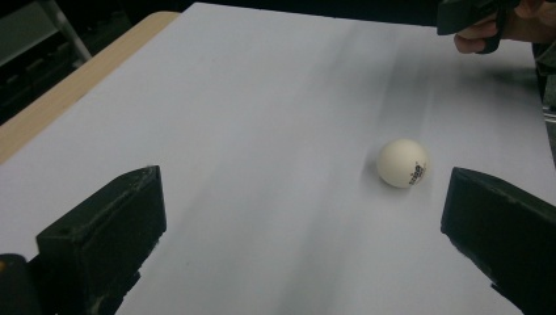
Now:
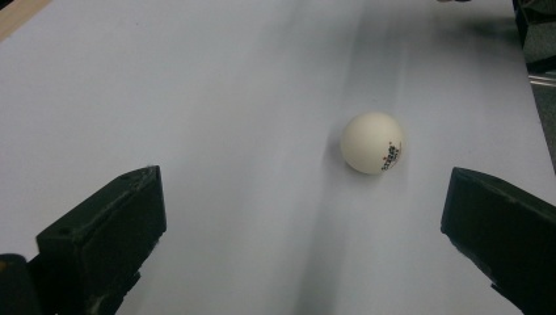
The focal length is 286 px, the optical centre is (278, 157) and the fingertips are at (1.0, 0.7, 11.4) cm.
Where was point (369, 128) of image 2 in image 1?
[399, 150]
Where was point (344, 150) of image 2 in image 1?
[379, 168]
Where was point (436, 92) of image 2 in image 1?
[457, 127]
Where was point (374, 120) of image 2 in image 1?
[404, 144]
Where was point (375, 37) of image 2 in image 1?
[407, 80]
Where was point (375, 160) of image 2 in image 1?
[404, 176]
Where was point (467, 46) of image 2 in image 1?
[487, 90]
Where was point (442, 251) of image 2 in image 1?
[456, 255]
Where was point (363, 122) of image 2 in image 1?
[395, 146]
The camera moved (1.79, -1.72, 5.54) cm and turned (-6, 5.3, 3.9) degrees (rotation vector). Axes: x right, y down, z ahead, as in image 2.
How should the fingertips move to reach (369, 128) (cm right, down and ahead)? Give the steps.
In image 1: (399, 150)
Lens distortion: small
Corrected for the turn = (399, 150) rotated by (6, -5.3, -3.9) degrees = (368, 113)
Disparity in y = 113 - 128 = -15 px
Pixels from centre = 113 - 157 = -44 px
Depth = (focal length * move down - pixels from centre * move ahead) / disparity = (286 * (-1.72) - (-44) * 5.54) / (-15) = (-491.92 - (-243.76)) / (-15) = -248.16 / (-15) = 16.5 cm
Right of the camera = (x - centre x) * depth / focal length = (369 - 278) * 16.5 / 286 = 5.2 cm
Down from the camera = (y - centre y) * depth / focal length = (128 - 157) * 16.5 / 286 = -1.7 cm
From the fingertips = (right, down, depth) - fingertips = (5.2, -1.7, 16.5) - (1.0, 0.7, 11.4) = (4.2, -2.4, 5.1) cm
If I closed now, would that point be between the fingertips? no
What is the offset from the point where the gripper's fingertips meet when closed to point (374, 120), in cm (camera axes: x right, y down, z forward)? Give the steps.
In image 1: (404, 144)
Lens distortion: small
Corrected for the turn = (404, 144) rotated by (6, -5.3, -3.9) degrees = (373, 107)
Disparity in y = 107 - 120 = -13 px
Pixels from centre = 107 - 157 = -50 px
Depth = (focal length * move down - pixels from centre * move ahead) / disparity = (286 * (-1.72) - (-50) * 5.54) / (-13) = (-491.92 - (-277)) / (-13) = -214.92 / (-13) = 16.5 cm
Right of the camera = (x - centre x) * depth / focal length = (374 - 278) * 16.5 / 286 = 5.5 cm
Down from the camera = (y - centre y) * depth / focal length = (120 - 157) * 16.5 / 286 = -2.1 cm
From the fingertips = (right, down, depth) - fingertips = (5.5, -2.1, 16.5) - (1.0, 0.7, 11.4) = (4.5, -2.8, 5.1) cm
If I closed now, would that point be between the fingertips? no
